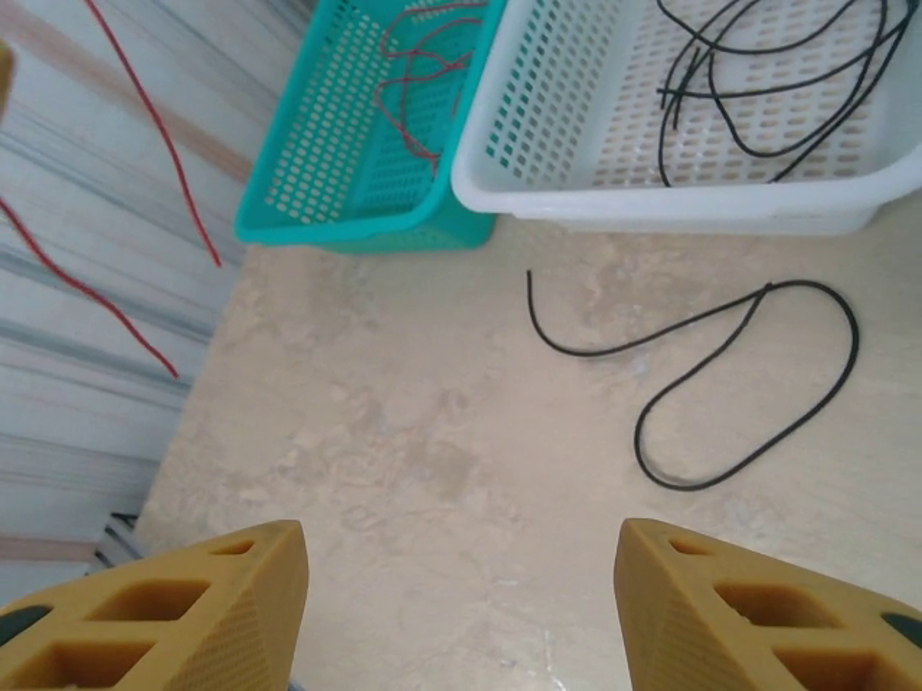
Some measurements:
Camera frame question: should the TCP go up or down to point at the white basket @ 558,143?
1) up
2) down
1
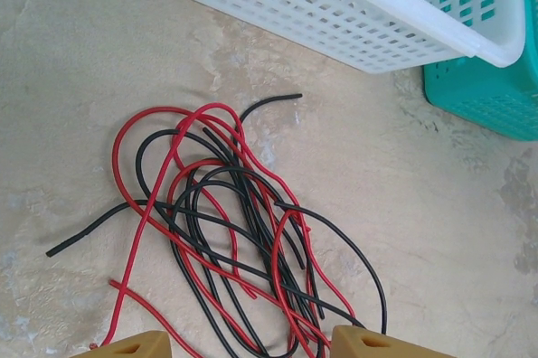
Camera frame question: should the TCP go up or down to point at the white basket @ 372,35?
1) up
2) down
1
